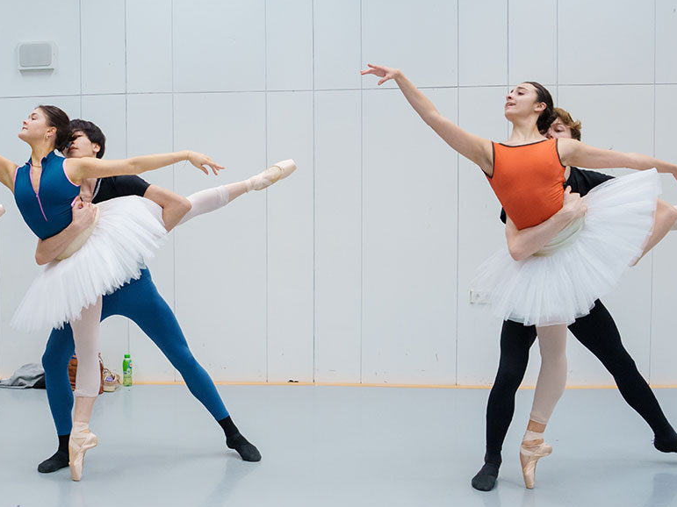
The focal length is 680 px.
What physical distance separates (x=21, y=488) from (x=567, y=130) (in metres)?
2.72

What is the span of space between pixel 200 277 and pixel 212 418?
1.22 metres

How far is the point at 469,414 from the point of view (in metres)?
3.86

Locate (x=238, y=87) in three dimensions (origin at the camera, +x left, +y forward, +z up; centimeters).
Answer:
(68, 467, 113)

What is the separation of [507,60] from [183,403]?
303cm

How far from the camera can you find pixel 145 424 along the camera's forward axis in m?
3.71

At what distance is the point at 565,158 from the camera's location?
8.58ft

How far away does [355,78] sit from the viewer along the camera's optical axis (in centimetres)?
459

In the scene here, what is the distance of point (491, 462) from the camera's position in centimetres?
278

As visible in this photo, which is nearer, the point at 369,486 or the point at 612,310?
the point at 369,486

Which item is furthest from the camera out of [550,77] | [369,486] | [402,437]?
[550,77]

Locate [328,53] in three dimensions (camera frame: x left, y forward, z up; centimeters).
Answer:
(6, 460, 134)

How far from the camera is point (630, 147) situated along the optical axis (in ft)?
14.8

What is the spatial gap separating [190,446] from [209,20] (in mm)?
2859

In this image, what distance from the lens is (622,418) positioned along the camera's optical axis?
3727mm

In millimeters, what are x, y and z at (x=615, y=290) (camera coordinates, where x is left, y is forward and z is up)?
(-1839, 4521, -248)

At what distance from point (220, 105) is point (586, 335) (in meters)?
2.93

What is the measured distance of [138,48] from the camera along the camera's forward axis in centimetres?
472

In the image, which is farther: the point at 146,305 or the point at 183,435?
the point at 183,435

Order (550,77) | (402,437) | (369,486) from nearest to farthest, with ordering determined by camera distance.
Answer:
(369,486) < (402,437) < (550,77)

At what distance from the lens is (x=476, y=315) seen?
459 cm

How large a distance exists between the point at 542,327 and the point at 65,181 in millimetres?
1995

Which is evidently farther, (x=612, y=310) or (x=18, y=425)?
(x=612, y=310)
